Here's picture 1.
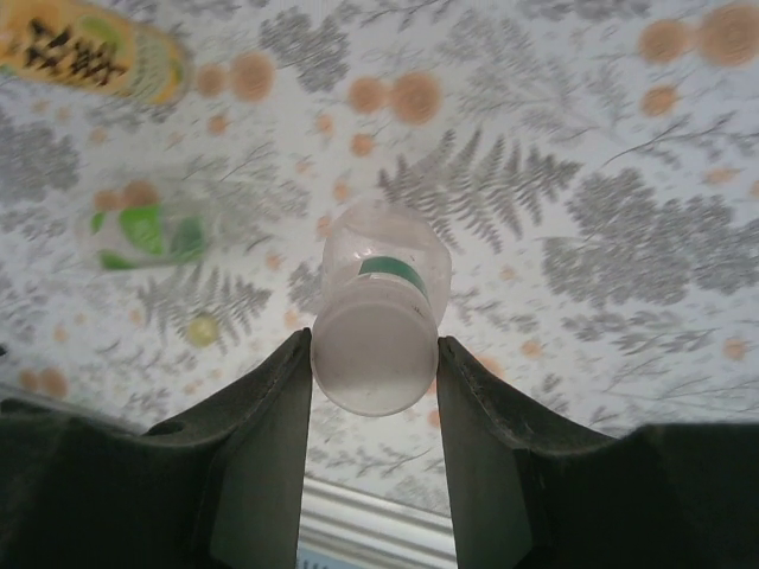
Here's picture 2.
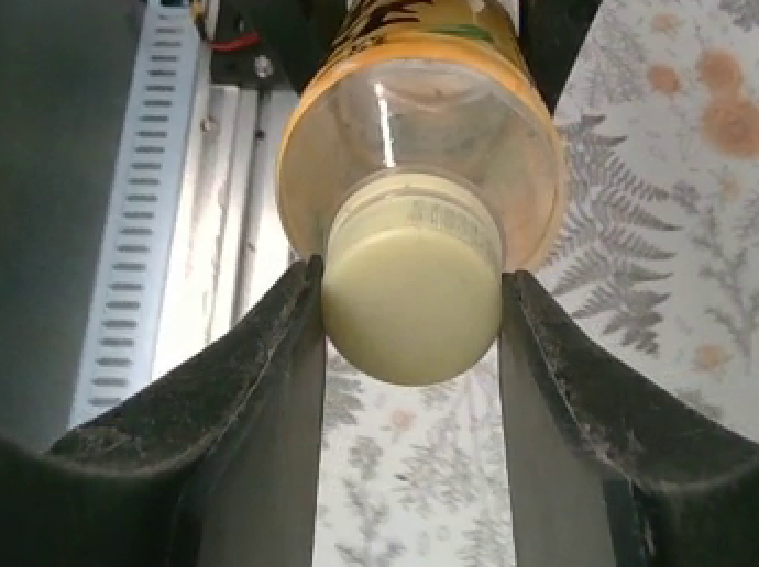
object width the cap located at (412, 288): 3 cm
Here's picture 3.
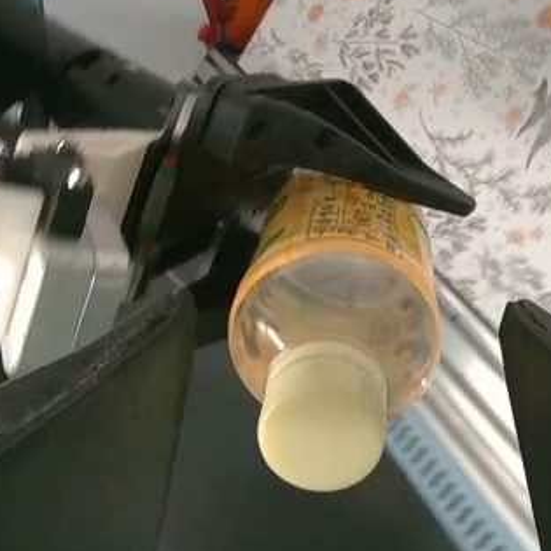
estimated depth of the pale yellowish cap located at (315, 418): 15 cm
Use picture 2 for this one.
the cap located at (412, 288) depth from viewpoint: 14 cm
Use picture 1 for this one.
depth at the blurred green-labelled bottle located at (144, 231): 40 cm
